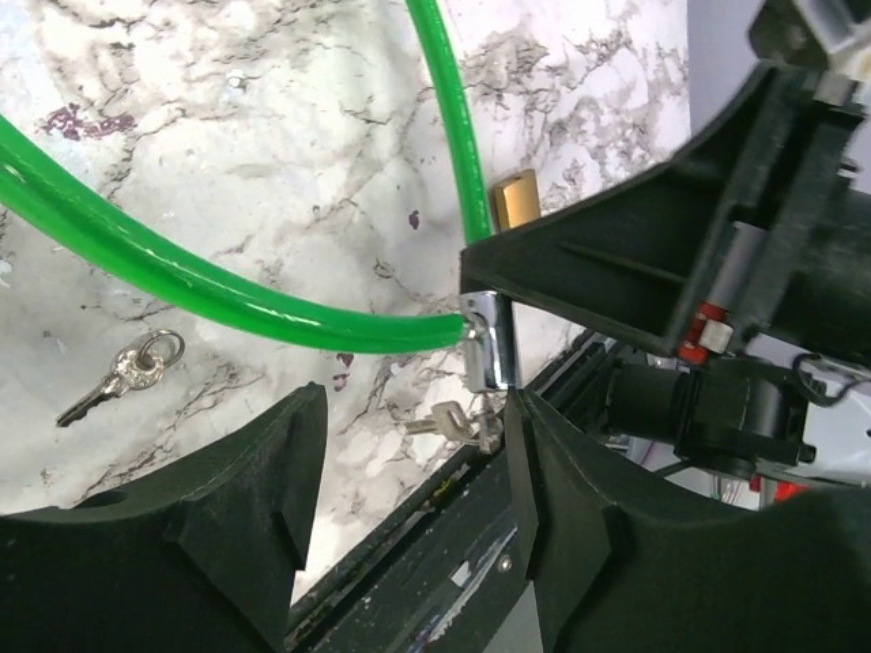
**Question:** How far must I translate sideways so my jaws align with the tiny silver-grey metal key @ (131, 373)? Use a full sentence.
**Answer:** The off-center distance of the tiny silver-grey metal key @ (131, 373) from the gripper centerline is 97 mm left.

**Question:** Distance of the tiny silver-grey metal key @ (131, 373) from the lens? Use a full sentence.
**Answer:** The tiny silver-grey metal key @ (131, 373) is at a depth of 178 mm.

